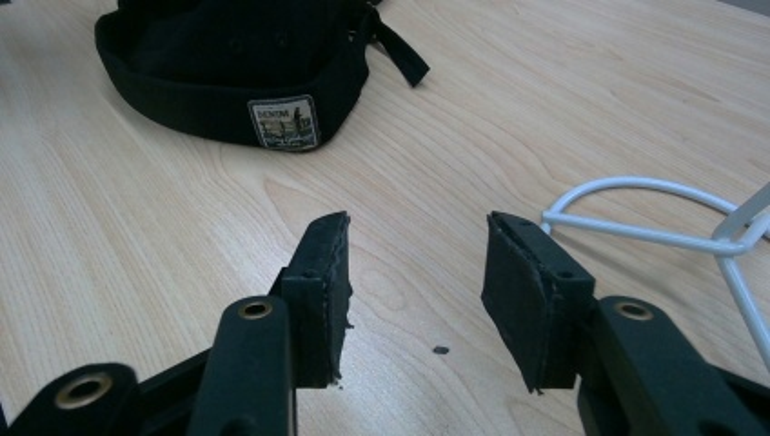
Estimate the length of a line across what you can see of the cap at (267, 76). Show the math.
True size ≈ 19.4 cm
Edges: (109, 76), (424, 76)
Size in the image = 424 - 109 = 315 px
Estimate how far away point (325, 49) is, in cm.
22.6
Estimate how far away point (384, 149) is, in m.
0.23
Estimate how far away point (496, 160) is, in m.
0.23
